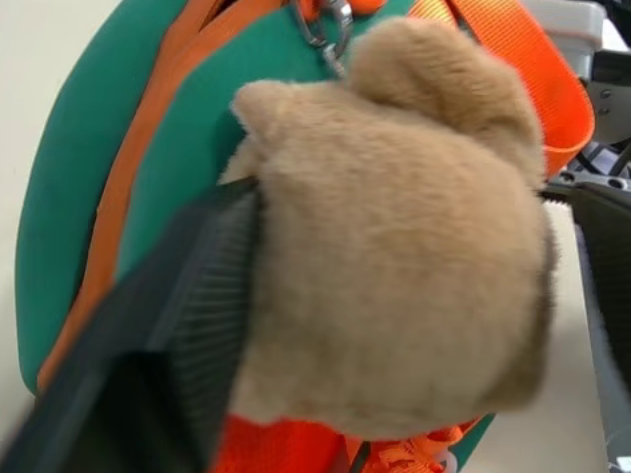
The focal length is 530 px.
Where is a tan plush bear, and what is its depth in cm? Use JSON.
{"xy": [403, 299], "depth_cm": 8.2}
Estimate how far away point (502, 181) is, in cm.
9.1
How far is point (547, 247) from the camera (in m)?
0.09
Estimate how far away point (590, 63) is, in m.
0.21
